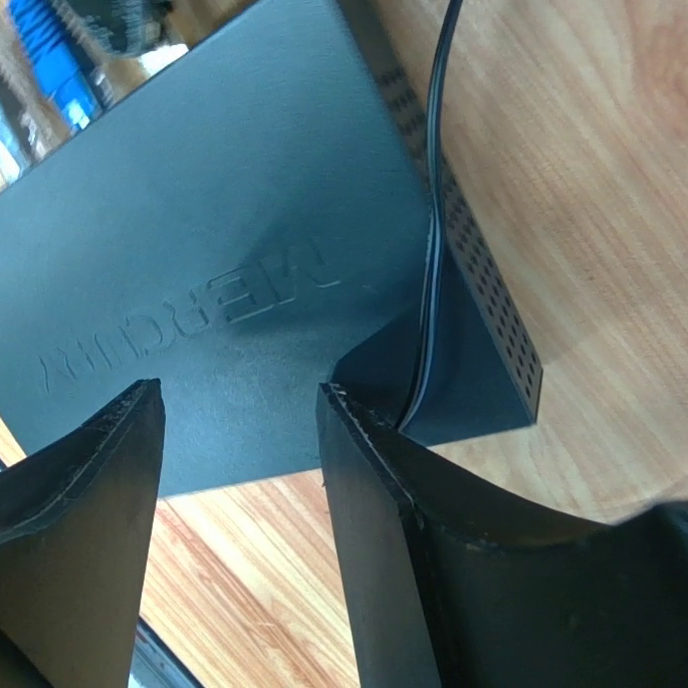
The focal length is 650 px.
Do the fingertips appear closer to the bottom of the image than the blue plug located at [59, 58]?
Yes.
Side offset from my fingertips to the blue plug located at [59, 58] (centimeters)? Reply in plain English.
The lateral move that lines the hand up with the blue plug located at [59, 58] is 4.4 centimeters to the left.
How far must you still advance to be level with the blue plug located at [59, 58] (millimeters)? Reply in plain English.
The approach depth from the fingertips to the blue plug located at [59, 58] is about 63 millimeters.
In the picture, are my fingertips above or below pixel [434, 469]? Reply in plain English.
In the picture, the fingertips are above pixel [434, 469].
